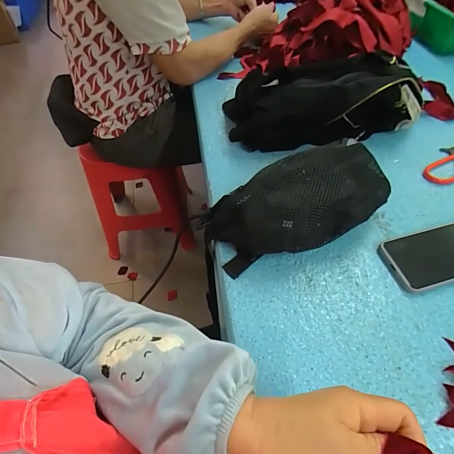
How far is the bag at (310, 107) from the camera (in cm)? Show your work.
Edges: (225, 115), (421, 86)
Physical span ≈ 36.3 cm
Span in the image = √((421 − 225)² + (115 − 86)²) = 198 px
Focal length ≈ 300 px
Distance from the camera = focal length × physical span / span in the image = 300 × 36.3 / 198 = 55.0 cm
